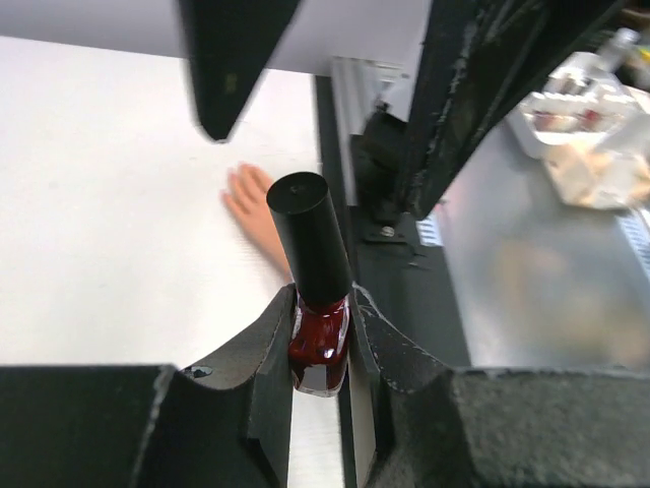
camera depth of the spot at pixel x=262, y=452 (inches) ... 2.8
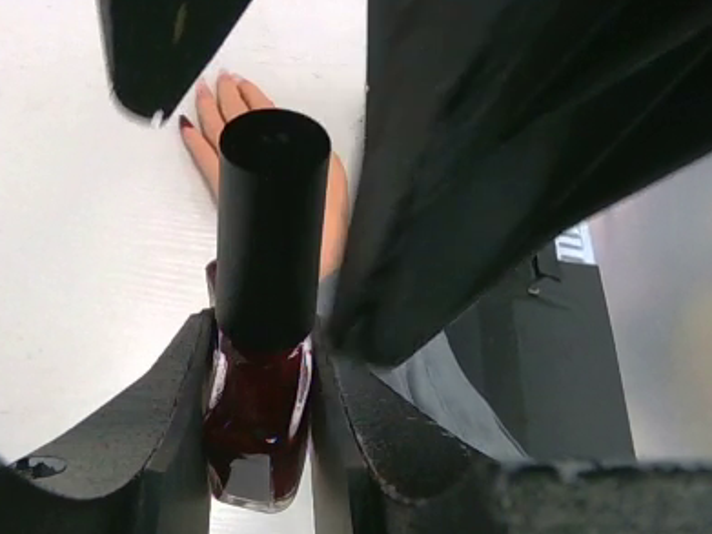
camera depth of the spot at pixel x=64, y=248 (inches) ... 16.8
